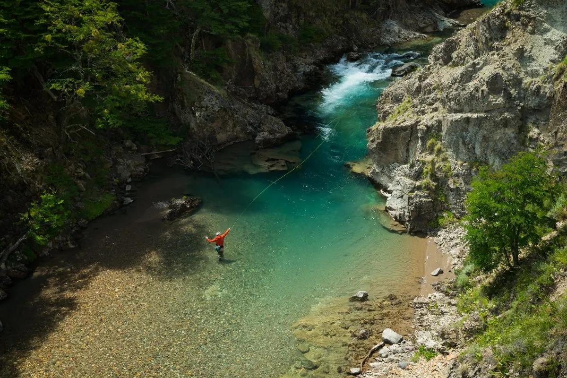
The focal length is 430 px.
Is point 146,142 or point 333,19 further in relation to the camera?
point 333,19

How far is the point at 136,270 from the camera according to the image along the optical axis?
20.0 metres

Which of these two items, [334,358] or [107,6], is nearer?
[334,358]

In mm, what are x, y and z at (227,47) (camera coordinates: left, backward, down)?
(4449, -34594, -11302)

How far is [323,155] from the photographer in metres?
30.2

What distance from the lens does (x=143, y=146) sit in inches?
1158

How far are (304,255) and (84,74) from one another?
15.3 meters

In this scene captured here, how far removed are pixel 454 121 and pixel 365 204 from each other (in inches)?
263

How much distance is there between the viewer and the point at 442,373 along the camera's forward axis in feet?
42.3

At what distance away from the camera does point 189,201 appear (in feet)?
81.5

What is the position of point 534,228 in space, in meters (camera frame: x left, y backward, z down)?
(-8.12, -13.95, 1.28)

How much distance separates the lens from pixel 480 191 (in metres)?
13.8

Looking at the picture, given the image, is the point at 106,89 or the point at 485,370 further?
the point at 106,89

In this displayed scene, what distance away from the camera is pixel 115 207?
80.8ft

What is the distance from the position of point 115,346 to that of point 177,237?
7088 millimetres

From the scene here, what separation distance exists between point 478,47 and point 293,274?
1372 centimetres

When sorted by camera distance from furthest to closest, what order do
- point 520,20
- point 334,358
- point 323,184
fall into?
1. point 323,184
2. point 520,20
3. point 334,358

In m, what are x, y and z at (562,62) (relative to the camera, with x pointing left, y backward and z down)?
(-10.75, -16.66, -4.89)

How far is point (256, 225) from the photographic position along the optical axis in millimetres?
23172

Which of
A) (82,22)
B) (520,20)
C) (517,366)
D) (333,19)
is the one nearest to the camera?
(517,366)

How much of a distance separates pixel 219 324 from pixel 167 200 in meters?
10.5

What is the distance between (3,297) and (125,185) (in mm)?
9728

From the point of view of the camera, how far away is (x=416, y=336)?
50.6 feet
